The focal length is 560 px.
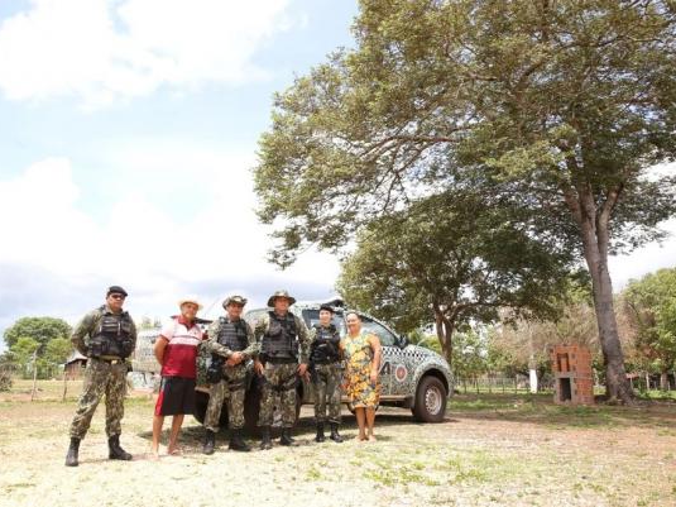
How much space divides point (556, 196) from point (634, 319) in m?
33.3

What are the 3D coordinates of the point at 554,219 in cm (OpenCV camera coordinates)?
(743, -117, 1935)

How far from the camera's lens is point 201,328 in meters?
7.57

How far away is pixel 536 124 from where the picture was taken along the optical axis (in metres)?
13.3

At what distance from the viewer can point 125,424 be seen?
30.9ft

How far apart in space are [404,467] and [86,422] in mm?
3268

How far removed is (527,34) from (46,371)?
21168 millimetres

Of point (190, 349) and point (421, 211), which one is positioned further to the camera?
point (421, 211)

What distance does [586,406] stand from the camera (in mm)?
14778

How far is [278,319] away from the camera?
7072 mm

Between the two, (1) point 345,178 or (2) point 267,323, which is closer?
(2) point 267,323

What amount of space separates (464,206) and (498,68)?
5.74 meters

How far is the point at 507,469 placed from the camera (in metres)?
5.56

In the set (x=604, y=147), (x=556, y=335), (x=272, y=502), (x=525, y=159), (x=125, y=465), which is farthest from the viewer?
(x=556, y=335)

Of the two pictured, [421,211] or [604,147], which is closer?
[604,147]

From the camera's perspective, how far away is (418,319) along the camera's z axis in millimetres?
26622

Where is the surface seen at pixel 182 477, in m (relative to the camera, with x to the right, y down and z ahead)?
(-1.40, 2.02, 5.03)

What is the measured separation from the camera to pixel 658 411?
1342cm

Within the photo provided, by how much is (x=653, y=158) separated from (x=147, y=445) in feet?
51.8

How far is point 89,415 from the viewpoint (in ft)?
18.7

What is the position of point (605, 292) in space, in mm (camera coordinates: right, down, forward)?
(7733, 1130, 16272)

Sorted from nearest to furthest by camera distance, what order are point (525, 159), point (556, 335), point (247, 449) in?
point (247, 449) < point (525, 159) < point (556, 335)

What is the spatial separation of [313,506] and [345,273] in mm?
22669
